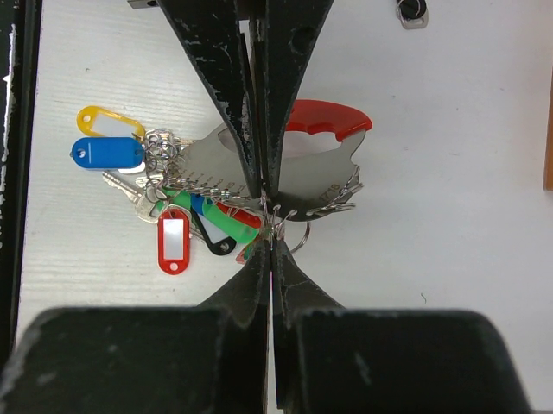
**Question:** How far is the red handle at pixel (x=314, y=116) away from the red tag at pixel (x=174, y=223) in m?
**Answer:** 0.128m.

**Question:** How wide should I open the fingers to get around the red tag at pixel (x=174, y=223) in m?
**Answer:** 0.022m.

**Question:** What's the overall length of the red tag at pixel (x=174, y=223) in m?
**Answer:** 0.048m.

